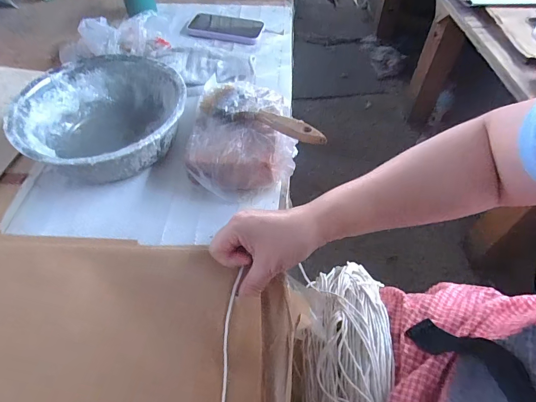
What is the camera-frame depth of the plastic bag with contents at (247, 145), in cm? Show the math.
Opposite edges: (240, 81), (240, 199)
True span across the line of sight ≈ 15.7 cm
Span in the image = 199 − 81 = 118 px
Focal length ≈ 340 px
Distance = focal length × true span ÷ span in the image = 340 × 15.7 ÷ 118 = 45.2 cm
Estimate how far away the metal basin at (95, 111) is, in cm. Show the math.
Opposite edges: (4, 117), (182, 116)
True span across the line of sight ≈ 24.4 cm
Span in the image = √((182 − 4)² + (117 − 116)²) = 178 px
Distance = focal length × true span ÷ span in the image = 340 × 24.4 ÷ 178 = 46.6 cm
